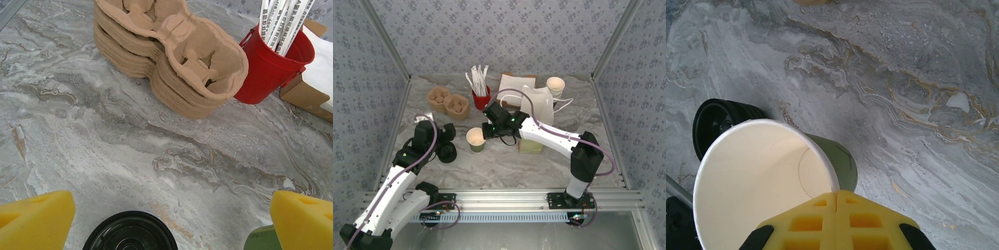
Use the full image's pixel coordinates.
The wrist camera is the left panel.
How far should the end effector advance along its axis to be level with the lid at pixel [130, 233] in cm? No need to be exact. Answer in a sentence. The forward offset of the lid at pixel [130, 233] from the gripper's fingertips along the gripper's pointing direction is 7 cm.
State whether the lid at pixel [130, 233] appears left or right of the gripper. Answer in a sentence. The side of the gripper that the lid at pixel [130, 233] is on is the left.
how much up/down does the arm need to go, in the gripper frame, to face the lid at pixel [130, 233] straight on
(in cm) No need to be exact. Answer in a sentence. To line the gripper up with the lid at pixel [130, 233] in its own frame, it must move 12 cm down.
